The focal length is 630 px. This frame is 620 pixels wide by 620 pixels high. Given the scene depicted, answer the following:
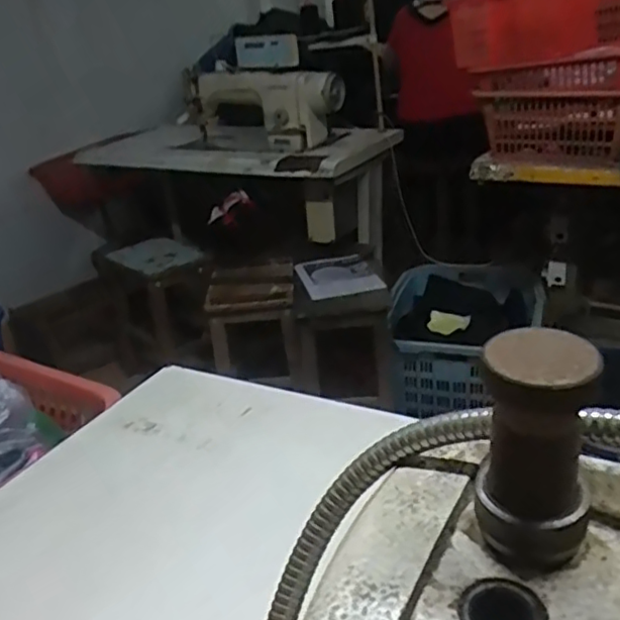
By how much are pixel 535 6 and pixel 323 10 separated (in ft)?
4.783

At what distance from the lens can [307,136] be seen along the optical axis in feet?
5.541

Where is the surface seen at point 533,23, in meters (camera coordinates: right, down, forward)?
(0.438, -0.561, 1.235)

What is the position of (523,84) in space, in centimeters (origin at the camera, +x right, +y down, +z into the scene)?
(44.4, -46.9, 131.0)

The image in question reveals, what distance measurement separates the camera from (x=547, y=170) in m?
1.335

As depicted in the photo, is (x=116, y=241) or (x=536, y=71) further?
(x=116, y=241)

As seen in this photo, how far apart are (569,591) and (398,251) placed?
2.108 meters

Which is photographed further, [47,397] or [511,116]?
[511,116]

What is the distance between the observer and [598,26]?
1.181 metres

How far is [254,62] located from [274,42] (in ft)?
0.232

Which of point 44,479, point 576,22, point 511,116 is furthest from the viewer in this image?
point 511,116

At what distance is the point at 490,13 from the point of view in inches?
52.18

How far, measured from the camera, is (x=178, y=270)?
1.829 m

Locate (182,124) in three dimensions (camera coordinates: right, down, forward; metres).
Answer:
(-0.396, -0.574, 1.956)

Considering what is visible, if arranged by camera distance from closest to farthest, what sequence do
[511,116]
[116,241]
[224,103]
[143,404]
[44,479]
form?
[44,479]
[143,404]
[511,116]
[224,103]
[116,241]

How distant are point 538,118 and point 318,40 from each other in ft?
2.284

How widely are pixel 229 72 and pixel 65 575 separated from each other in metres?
1.518

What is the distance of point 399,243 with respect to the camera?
84.54 inches

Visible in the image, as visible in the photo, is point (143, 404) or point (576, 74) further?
point (576, 74)

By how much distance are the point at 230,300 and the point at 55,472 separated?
109.6 centimetres

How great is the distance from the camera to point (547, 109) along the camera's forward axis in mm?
1312

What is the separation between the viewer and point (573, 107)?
1.290 m

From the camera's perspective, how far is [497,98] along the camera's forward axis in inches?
52.96
